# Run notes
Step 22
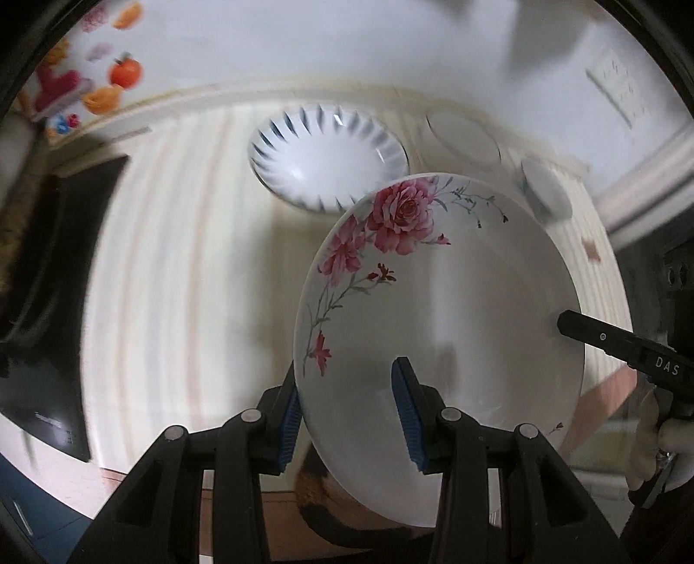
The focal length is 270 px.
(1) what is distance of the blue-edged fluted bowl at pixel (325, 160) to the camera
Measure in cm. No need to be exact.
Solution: around 30 cm
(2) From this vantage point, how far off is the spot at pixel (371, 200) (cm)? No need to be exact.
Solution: around 12 cm
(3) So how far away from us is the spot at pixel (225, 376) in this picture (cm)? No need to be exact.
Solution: around 21 cm
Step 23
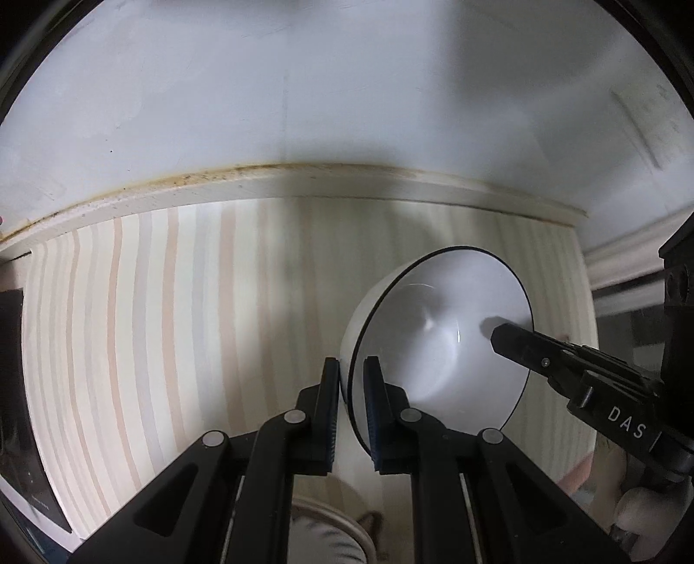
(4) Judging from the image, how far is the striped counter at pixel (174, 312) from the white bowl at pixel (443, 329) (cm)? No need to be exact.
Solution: around 24 cm
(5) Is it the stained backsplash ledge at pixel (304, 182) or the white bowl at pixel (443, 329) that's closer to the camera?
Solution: the white bowl
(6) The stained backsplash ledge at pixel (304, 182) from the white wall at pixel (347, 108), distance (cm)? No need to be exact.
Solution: around 9 cm
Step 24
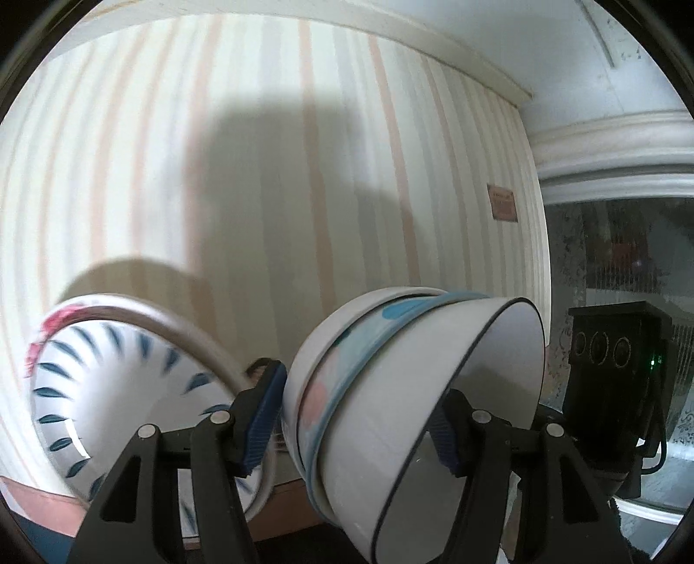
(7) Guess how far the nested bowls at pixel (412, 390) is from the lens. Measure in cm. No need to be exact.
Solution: around 6 cm
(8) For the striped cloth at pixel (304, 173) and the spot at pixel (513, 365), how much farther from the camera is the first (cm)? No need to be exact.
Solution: around 9 cm
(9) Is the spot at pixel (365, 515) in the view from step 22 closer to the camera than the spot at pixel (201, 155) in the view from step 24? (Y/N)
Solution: N
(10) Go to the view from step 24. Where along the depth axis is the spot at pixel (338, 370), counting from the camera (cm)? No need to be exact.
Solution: around 8 cm
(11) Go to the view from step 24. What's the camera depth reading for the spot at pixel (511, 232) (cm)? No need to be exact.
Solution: around 33 cm
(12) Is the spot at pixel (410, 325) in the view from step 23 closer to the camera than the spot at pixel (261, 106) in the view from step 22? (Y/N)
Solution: Y
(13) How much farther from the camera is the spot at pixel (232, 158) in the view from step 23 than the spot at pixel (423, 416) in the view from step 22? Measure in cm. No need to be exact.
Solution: 13 cm
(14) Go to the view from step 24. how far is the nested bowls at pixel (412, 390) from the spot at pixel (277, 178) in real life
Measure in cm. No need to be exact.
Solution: around 18 cm
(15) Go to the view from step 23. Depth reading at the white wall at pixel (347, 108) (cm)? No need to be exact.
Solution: around 17 cm
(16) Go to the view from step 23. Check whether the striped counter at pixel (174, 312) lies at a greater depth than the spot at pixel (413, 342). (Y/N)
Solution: Y
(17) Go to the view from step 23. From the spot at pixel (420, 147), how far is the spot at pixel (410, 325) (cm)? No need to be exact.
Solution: around 17 cm
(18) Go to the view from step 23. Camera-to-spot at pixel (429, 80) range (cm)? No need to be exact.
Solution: around 14 cm
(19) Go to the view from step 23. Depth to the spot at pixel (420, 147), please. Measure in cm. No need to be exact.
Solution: around 22 cm
